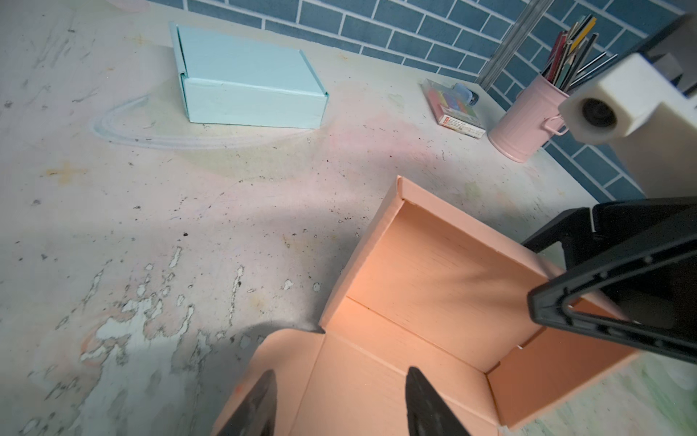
Which direction, right or left, gets the lid over to the paper box at (427, 305)? Return JSON. -> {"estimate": "right"}
Judging by the photo, is the pale-blue box at (250, 82) left of the gripper fingertips or right of them? Return JSON. -> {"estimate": "left"}
Would advancing the gripper 10 centimeters along its pointing direction leave the fingertips short of the point level with the paper box at (427, 305)? Return JSON. -> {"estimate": false}
robot gripper, avoid the pale-blue box at (250, 82): which vertical image direction? Return JSON. -> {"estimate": "down"}
vertically in the picture, does the paper box at (427, 305) go down or up to reach the lid? Return JSON. -> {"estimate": "up"}
